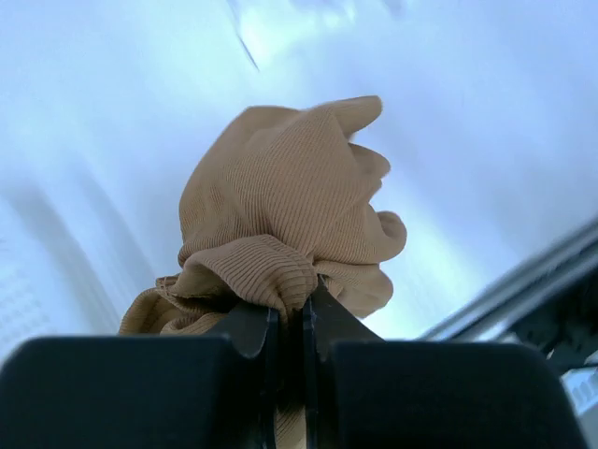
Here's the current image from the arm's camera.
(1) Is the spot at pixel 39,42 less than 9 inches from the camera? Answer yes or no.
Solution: no
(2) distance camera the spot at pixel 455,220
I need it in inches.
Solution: 15.3 inches
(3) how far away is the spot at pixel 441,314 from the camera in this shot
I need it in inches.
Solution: 15.0 inches
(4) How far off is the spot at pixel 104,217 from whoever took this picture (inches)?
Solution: 14.0 inches
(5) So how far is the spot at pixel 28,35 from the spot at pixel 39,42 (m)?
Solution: 0.013 meters
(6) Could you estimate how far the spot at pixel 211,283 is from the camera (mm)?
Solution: 129 millimeters
